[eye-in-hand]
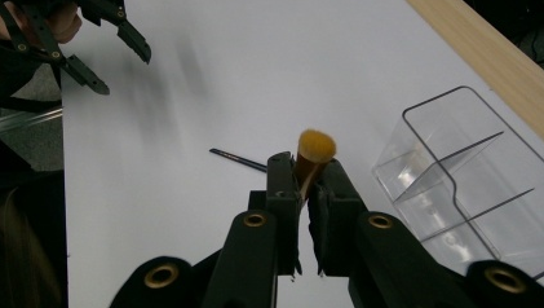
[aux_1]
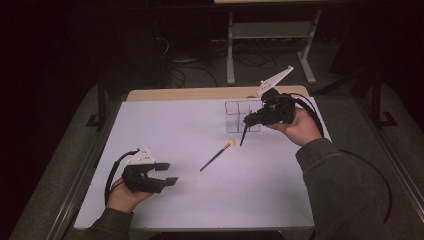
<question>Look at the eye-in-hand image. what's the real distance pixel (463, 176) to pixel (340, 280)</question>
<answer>15.2 cm</answer>
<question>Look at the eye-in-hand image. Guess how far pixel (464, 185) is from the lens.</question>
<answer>26.9 cm</answer>
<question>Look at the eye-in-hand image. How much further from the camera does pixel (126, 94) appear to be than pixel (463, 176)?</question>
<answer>10.7 cm</answer>
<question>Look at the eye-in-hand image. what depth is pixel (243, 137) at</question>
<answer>32.8 cm</answer>
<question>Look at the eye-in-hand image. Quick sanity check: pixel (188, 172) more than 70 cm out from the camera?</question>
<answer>no</answer>
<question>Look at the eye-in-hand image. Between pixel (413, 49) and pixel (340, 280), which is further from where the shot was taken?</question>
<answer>pixel (413, 49)</answer>
